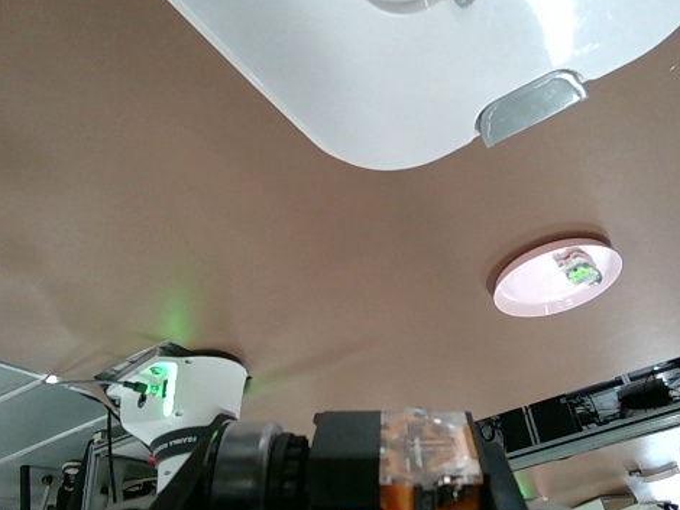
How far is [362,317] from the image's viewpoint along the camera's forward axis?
0.81 meters

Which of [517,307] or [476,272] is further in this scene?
[517,307]

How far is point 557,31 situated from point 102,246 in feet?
1.68

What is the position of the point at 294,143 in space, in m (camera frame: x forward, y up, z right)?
(0.531, 0.103, -0.042)

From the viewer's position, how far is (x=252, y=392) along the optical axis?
98.9cm

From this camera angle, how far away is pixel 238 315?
2.531 feet

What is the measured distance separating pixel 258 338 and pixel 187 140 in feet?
1.27

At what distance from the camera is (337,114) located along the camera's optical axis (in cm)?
31.2

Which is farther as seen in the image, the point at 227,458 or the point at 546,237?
the point at 546,237

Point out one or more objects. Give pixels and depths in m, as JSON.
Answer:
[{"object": "switch", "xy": [408, 483], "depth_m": 0.120}]

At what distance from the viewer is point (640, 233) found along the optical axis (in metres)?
0.72

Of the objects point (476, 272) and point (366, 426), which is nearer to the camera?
point (366, 426)

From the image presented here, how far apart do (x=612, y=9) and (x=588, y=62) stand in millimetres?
31

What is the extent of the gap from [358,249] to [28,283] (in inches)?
14.89

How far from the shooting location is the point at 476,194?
61.7 cm

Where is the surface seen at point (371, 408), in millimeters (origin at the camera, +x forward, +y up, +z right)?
(1124, -310, 64)

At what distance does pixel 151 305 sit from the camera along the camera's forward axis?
28.65 inches

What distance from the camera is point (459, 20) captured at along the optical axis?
0.886ft
